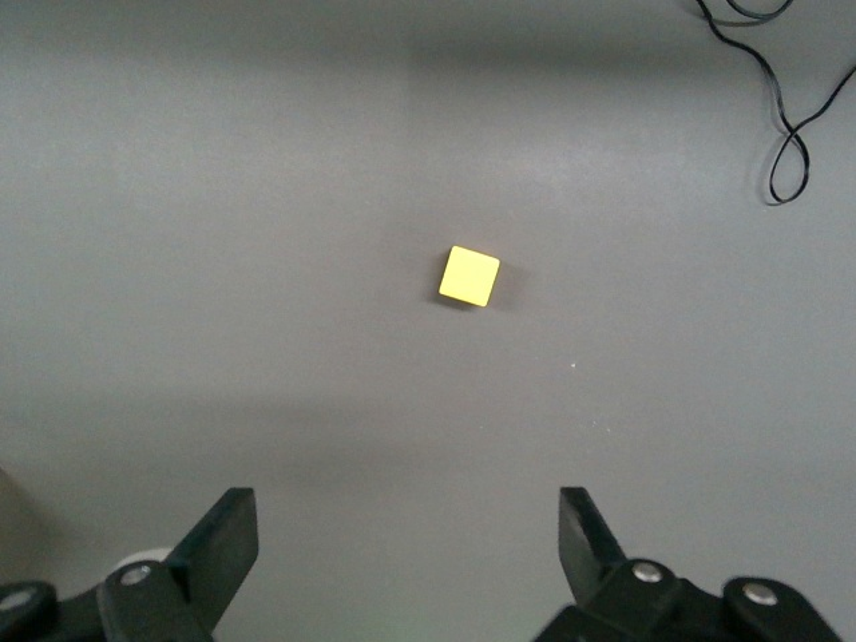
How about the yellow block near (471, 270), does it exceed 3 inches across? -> Nope.
